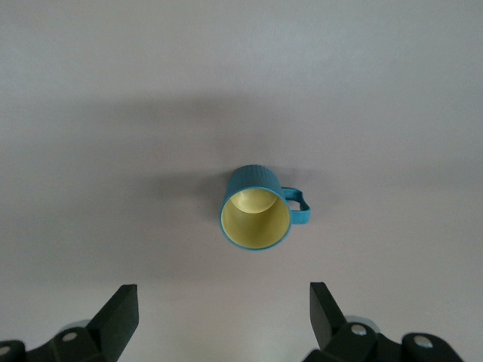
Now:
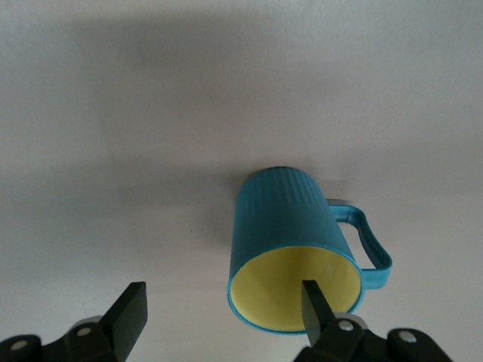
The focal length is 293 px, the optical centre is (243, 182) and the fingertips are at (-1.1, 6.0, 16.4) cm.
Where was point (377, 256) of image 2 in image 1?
[303, 207]
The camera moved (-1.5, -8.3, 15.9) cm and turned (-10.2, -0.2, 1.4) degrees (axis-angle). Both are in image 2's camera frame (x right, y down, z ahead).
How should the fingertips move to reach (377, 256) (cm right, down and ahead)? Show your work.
Same point in image 1: (303, 207)
Lens distortion: small
With the camera's turn undone = (303, 207) rotated by (10.2, 0.2, -1.4) degrees = (304, 153)
Shift in y = 153 - 256 = -103 px
Pixels from centre = 153 - 182 = -29 px
Depth = (focal length · move down - pixels from centre · move ahead) / shift = (293 · (-8.3) - (-29) · 15.9) / (-103) = (-2431.9 - (-461.1)) / (-103) = -1970.8 / (-103) = 19.1 cm
Right of the camera = (x - centre x) · depth / focal length = (377 - 243) · 19.1 / 293 = 8.7 cm
Down from the camera = (y - centre y) · depth / focal length = (256 - 182) · 19.1 / 293 = 4.8 cm
Offset = (right, down, depth) - fingertips = (8.7, 4.8, 19.1) - (-1.1, 6.0, 16.4) = (9.8, -1.2, 2.7) cm
Is that point where the fingertips would close? no
